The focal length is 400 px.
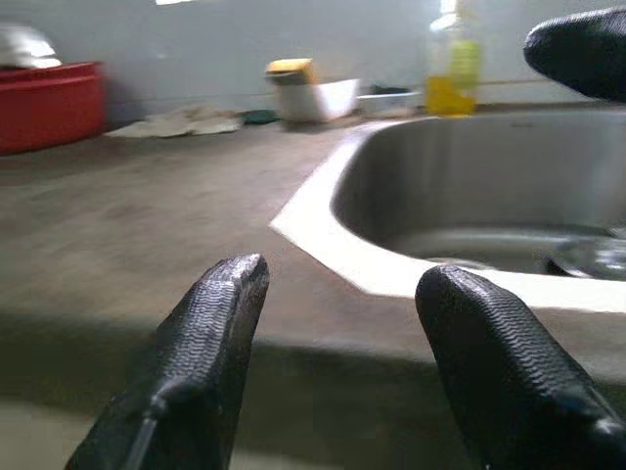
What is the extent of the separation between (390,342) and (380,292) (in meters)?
0.033

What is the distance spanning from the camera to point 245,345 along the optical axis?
3.15 inches

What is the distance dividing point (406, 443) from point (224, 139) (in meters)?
0.454

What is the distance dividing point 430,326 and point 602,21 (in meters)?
0.125

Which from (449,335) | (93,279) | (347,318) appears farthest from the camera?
(93,279)

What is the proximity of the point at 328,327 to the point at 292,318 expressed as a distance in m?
0.016

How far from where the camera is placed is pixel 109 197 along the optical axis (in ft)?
1.095

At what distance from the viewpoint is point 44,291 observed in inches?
7.64

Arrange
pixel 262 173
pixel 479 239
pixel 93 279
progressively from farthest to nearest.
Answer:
pixel 479 239, pixel 262 173, pixel 93 279

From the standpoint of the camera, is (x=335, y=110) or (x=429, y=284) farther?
(x=335, y=110)

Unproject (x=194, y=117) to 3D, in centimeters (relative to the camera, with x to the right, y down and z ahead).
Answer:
(-21.3, -20.1, 67.9)

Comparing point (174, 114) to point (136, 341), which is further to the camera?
point (174, 114)

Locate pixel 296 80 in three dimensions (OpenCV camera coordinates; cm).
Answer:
(-2.9, -20.8, 53.7)

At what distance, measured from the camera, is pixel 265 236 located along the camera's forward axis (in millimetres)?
232

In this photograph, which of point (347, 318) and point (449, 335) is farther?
point (347, 318)

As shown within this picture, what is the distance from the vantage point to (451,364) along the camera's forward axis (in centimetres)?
8.4

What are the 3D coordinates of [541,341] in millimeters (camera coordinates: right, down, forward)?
(36, 17, 64)

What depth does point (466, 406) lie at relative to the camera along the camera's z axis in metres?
0.077

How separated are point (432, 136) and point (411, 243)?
0.155m

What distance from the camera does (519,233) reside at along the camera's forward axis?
1.951ft

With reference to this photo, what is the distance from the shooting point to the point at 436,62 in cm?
54.4

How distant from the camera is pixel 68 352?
18.3cm
